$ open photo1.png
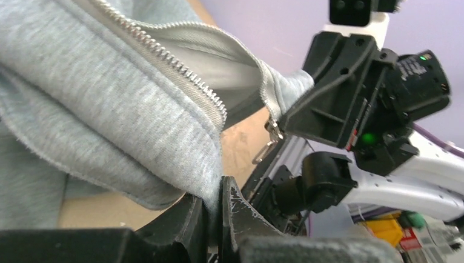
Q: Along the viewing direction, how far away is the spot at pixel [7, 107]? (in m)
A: About 0.106 meters.
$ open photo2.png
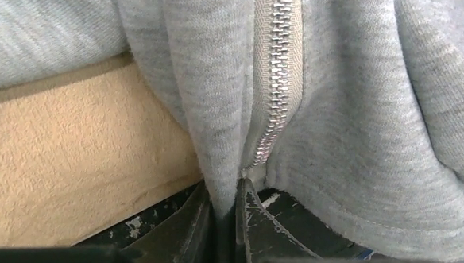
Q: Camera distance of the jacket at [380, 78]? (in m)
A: About 0.111 meters.
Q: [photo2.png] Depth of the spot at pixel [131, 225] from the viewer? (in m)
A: About 0.131 meters.
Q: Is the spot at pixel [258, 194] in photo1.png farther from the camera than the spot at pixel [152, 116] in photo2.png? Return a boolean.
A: True
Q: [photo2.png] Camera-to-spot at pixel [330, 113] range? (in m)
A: About 0.123 meters.
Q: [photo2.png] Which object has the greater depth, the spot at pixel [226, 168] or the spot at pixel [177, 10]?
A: The spot at pixel [226, 168].
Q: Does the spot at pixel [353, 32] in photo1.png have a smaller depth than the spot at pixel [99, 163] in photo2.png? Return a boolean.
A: False
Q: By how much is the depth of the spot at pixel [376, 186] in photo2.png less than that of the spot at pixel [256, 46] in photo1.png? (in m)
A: 0.577 meters.
